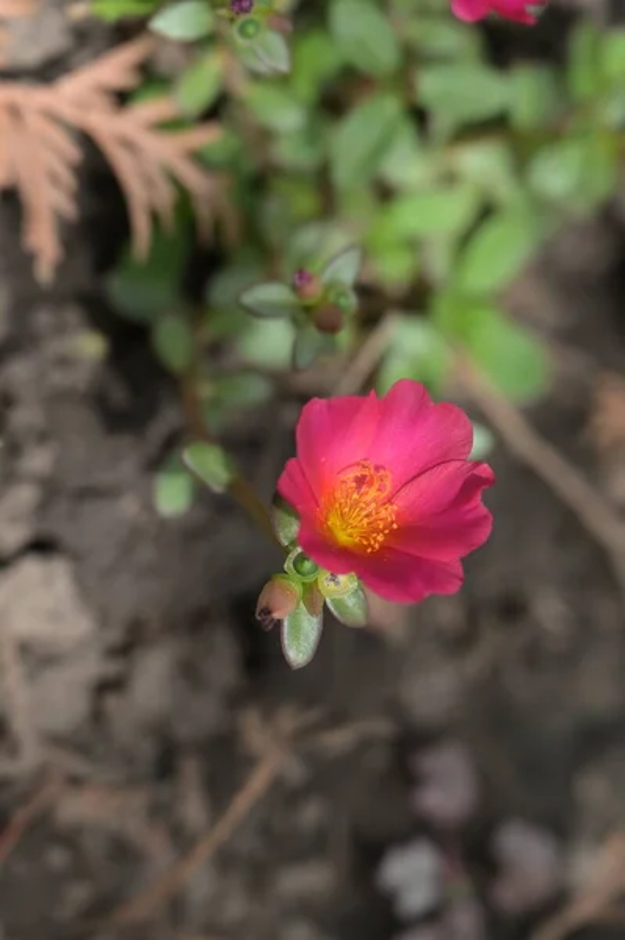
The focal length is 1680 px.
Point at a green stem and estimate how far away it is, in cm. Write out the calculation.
Position in the image: (238, 480)
Edge pixels: (180, 383), (274, 542)
Size in the image = sqrt((274 - 180)**2 + (542 - 383)**2) = 185 px
True size ~ 2.9 cm
Depth = focal length * true size / size in the image = 1680 * 2.9 / 185 = 26.3 cm
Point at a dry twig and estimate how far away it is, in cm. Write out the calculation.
Position in the image: (245, 801)
Edge pixels: (104, 926), (373, 719)
Size in the image = sqrt((373 - 104)**2 + (926 - 719)**2) = 339 px
True size ~ 6.4 cm
Depth = focal length * true size / size in the image = 1680 * 6.4 / 339 = 31.7 cm
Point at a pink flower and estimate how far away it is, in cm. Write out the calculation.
Position in the image: (389, 491)
Edge pixels: (320, 398), (456, 589)
Size in the image = sqrt((456 - 320)**2 + (589 - 398)**2) = 234 px
True size ~ 3.2 cm
Depth = focal length * true size / size in the image = 1680 * 3.2 / 234 = 23.0 cm
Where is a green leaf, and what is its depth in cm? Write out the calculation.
Position in the image: (495, 345)
Edge pixels: (439, 296), (544, 389)
Size in the image = sqrt((544 - 439)**2 + (389 - 296)**2) = 140 px
True size ~ 2.7 cm
Depth = focal length * true size / size in the image = 1680 * 2.7 / 140 = 32.4 cm
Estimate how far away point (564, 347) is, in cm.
35.3
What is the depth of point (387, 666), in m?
0.333
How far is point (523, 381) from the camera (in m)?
0.319
